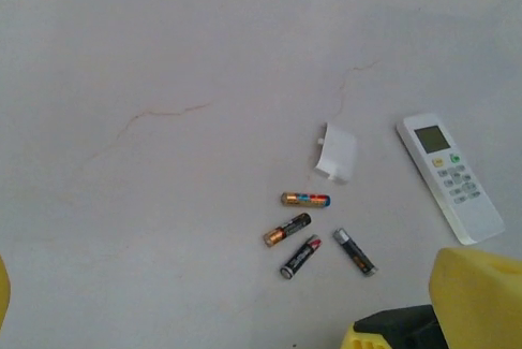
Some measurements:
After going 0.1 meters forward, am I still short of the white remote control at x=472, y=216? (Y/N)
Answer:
Y.
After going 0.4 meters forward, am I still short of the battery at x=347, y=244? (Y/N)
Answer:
N.
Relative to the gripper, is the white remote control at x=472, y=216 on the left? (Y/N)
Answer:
N.
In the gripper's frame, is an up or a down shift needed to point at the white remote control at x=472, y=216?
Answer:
Down.
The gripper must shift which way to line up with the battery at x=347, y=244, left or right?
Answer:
right
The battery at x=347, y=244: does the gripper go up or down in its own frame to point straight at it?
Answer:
Down.
